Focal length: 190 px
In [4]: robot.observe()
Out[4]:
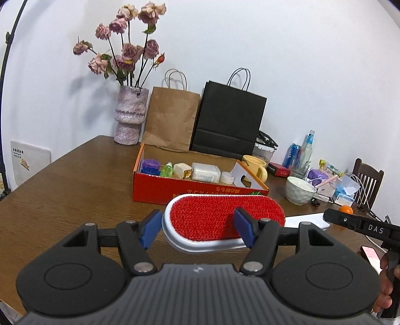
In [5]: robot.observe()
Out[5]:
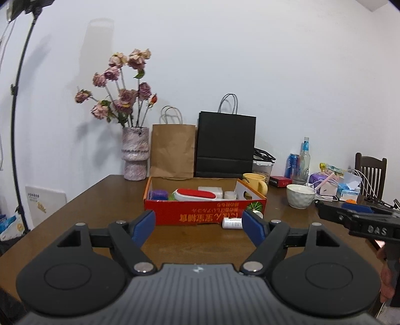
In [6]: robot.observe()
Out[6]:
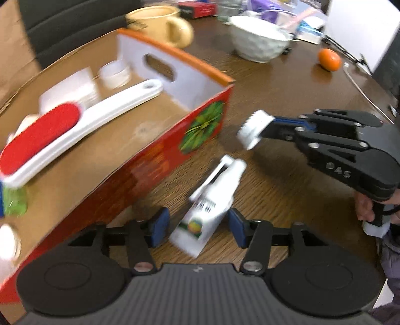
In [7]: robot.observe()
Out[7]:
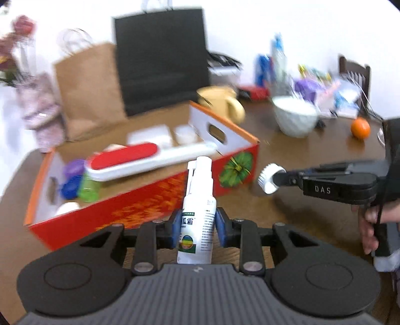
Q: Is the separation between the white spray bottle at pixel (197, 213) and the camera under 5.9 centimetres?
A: no
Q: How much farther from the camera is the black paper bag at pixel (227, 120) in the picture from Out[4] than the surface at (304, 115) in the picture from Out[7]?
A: 38.1 centimetres
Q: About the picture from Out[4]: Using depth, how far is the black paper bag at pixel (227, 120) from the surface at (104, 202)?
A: 54.5 centimetres
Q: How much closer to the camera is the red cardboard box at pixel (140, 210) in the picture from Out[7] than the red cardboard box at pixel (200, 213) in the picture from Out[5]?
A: 24.9 centimetres
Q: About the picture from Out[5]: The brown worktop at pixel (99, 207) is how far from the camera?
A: 50.3 centimetres
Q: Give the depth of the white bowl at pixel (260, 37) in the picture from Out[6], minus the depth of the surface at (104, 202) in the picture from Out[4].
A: -11.3 centimetres
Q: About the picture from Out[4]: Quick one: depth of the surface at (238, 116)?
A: 71.5 centimetres
